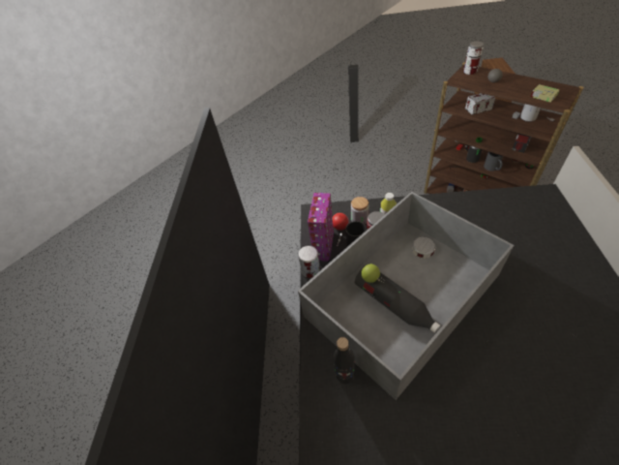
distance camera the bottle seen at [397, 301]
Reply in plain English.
Estimated at 120 centimetres.
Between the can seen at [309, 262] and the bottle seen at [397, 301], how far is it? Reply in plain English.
Around 34 centimetres, point to point.
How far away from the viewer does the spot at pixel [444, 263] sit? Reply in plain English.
It's 137 centimetres away.
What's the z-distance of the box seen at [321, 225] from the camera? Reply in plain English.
128 centimetres from the camera.
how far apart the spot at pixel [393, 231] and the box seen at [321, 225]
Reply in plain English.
About 34 centimetres, straight-line.
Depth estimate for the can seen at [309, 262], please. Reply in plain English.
I'd estimate 132 centimetres.
